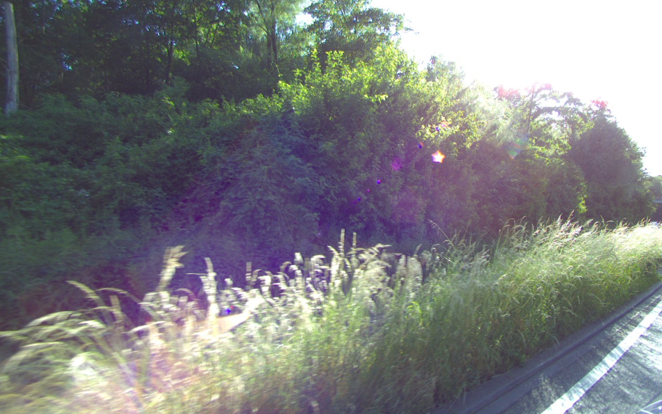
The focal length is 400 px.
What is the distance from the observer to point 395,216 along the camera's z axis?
32.8 feet

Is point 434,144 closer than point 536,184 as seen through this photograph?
Yes

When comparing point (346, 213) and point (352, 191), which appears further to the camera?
point (346, 213)

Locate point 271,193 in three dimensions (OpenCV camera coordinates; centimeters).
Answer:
(-106, -23, 707)

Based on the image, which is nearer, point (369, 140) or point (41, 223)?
point (41, 223)

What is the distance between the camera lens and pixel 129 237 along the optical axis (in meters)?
6.37

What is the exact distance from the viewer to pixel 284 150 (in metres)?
7.52

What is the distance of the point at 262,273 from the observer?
628cm

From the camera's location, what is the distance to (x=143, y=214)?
7.38 meters

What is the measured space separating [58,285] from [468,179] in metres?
10.6

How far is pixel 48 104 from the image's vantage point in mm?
13208

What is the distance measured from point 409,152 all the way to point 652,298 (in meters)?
6.08

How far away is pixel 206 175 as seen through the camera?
8.19 m

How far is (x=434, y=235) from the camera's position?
35.4 ft

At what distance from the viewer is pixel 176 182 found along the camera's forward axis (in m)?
9.26

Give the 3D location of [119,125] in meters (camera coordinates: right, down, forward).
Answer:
(-6.00, -2.23, 11.37)

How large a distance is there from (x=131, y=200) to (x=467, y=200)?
30.4ft

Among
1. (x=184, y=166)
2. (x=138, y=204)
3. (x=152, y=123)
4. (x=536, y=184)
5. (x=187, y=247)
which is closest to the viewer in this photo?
(x=187, y=247)

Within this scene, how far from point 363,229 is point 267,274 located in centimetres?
312

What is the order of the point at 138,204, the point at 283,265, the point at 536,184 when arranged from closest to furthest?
1. the point at 283,265
2. the point at 138,204
3. the point at 536,184

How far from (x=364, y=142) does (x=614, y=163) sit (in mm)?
42757

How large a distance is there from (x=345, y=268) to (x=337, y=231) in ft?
2.47

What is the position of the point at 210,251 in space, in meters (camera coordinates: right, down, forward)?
(-1.80, 0.64, 5.95)
